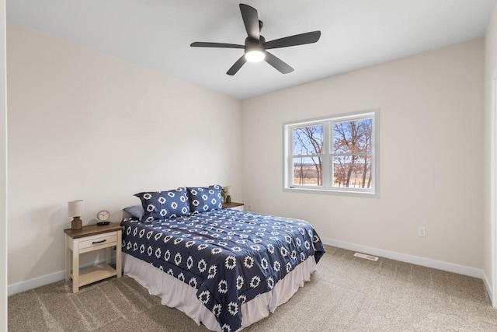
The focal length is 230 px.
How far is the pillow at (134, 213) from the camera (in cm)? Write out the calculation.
Edge pixels: (123, 210), (143, 210)
True size: about 26.9 cm
Size in the image = 143 - 123 = 20 px
Distance = focal length * true size / size in the image = 230 * 26.9 / 20 = 309.4 cm
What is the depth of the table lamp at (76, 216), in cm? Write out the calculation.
Edge pixels: (75, 200), (75, 230)
True size: about 32.9 cm
Size in the image = 230 - 200 = 30 px
Distance = focal length * true size / size in the image = 230 * 32.9 / 30 = 252.2 cm
